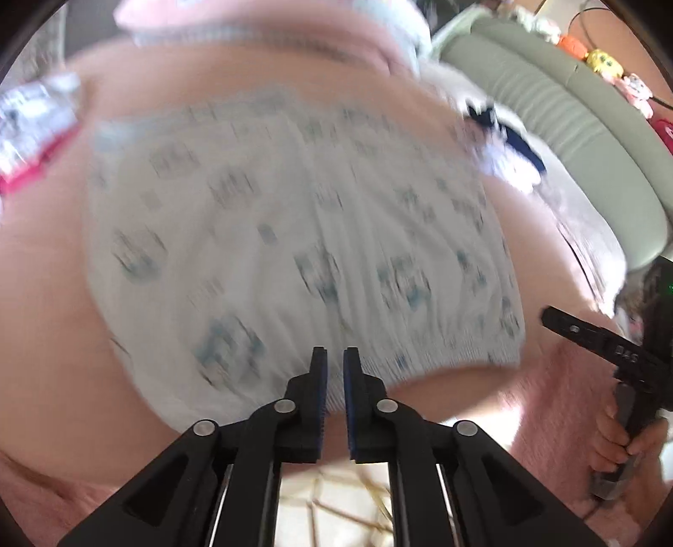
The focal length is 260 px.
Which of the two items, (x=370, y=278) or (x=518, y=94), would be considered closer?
(x=370, y=278)

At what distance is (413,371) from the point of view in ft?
0.524

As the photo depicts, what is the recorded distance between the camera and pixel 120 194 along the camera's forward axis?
156 millimetres

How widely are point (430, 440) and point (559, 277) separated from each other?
0.446m

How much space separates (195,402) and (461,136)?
1.863 feet

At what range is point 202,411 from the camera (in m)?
0.109

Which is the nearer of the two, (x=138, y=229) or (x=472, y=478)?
(x=472, y=478)

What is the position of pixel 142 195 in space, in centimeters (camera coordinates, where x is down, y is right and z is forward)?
(-6.4, -15.5, 16.3)

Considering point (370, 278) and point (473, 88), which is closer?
point (370, 278)

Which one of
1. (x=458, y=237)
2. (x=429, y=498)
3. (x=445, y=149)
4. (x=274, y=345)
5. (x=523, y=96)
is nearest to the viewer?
(x=429, y=498)

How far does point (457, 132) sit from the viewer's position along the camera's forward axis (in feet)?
1.451

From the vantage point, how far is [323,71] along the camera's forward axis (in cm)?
43.7

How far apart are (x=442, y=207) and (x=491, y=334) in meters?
0.148

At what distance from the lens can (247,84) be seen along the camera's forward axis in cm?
31.6

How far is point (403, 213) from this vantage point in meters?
0.237

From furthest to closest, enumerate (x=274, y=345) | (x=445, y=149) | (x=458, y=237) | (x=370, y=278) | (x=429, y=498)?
(x=445, y=149), (x=458, y=237), (x=370, y=278), (x=274, y=345), (x=429, y=498)

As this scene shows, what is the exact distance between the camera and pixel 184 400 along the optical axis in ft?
0.358

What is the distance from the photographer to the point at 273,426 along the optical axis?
0.064m

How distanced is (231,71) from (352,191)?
365mm

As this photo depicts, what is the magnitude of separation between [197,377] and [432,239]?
0.710 ft

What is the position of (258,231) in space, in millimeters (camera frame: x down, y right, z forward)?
(-30, -55, 178)

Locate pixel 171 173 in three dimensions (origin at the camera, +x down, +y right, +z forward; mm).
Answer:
(-88, -142, 183)

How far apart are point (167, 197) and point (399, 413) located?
0.208 meters
